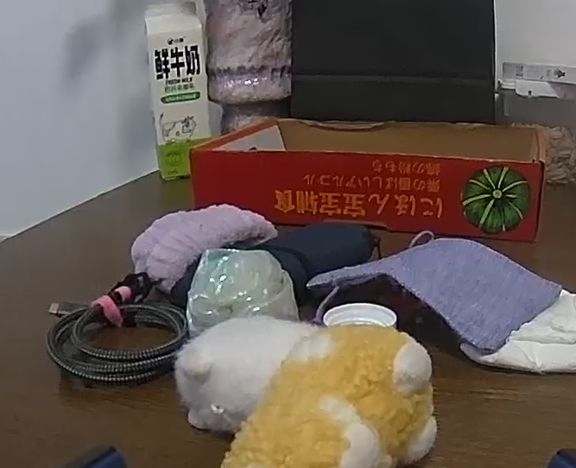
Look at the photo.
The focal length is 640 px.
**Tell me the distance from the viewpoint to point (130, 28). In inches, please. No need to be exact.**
Somewhere near 39 inches.

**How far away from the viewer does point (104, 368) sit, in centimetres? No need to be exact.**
Looks like 33 centimetres.

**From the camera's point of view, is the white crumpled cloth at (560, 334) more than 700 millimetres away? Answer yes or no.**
No.

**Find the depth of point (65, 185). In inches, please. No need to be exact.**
Roughly 44 inches.

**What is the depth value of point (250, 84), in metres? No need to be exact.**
Point (250, 84) sits about 0.82 metres away.

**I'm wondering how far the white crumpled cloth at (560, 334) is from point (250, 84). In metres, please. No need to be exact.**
Approximately 0.59 metres.

